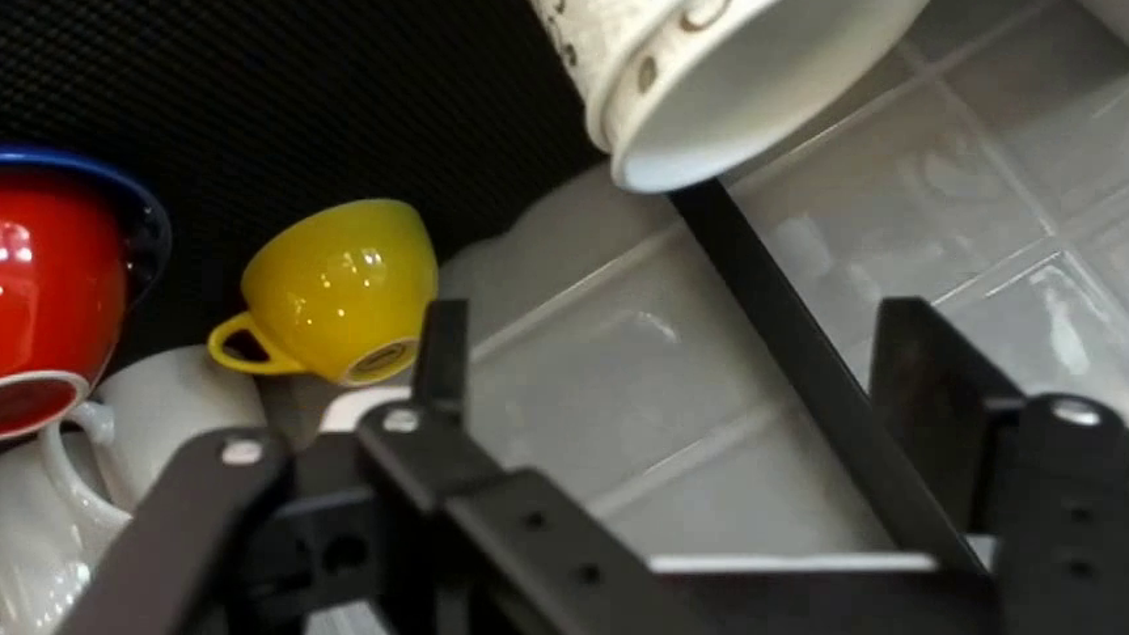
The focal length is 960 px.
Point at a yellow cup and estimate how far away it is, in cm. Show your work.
Location: (341, 278)
Edge pixels: (242, 278), (433, 299)
Span in pixels = sqrt((433 - 242)**2 + (299 - 278)**2) = 192 px
Physical span ~ 9.1 cm
Depth = focal length * physical span / span in pixels = 960 * 9.1 / 192 = 45.5 cm
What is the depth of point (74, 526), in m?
0.477
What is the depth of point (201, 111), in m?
0.343
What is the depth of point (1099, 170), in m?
0.464
